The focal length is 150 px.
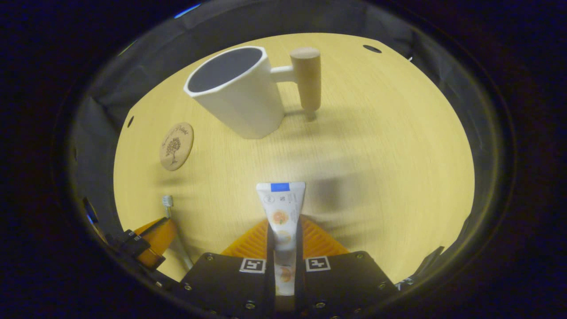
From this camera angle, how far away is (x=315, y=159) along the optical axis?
163 mm

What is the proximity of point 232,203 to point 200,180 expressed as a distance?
0.212 ft

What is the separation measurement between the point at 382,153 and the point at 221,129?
23.1 cm

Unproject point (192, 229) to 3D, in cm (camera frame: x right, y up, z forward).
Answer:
(-14.4, -11.8, 16.4)

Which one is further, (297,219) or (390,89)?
(390,89)

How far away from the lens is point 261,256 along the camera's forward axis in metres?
0.076

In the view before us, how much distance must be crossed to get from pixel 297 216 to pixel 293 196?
0.077ft

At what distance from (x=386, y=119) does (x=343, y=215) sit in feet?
0.538

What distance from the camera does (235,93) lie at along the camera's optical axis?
0.293ft

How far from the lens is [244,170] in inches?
6.82

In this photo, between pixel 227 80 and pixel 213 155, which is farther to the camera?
pixel 213 155

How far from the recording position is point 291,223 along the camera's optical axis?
0.128 metres

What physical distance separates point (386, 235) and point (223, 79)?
29.4 cm

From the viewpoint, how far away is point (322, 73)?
0.655 feet

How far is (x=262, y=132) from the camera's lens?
16.4cm

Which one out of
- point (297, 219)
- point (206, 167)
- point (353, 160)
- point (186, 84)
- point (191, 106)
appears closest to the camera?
point (186, 84)

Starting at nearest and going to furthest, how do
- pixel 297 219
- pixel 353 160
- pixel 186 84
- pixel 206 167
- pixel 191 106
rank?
pixel 186 84, pixel 297 219, pixel 353 160, pixel 206 167, pixel 191 106

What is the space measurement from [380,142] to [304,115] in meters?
0.110

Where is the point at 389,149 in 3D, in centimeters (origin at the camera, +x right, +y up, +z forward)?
(13.9, 2.0, 15.1)

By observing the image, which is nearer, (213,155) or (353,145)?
(353,145)

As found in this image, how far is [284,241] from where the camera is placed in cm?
11.9

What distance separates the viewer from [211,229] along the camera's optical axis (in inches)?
6.33

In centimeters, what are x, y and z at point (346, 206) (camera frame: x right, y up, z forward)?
(7.0, -5.6, 14.4)
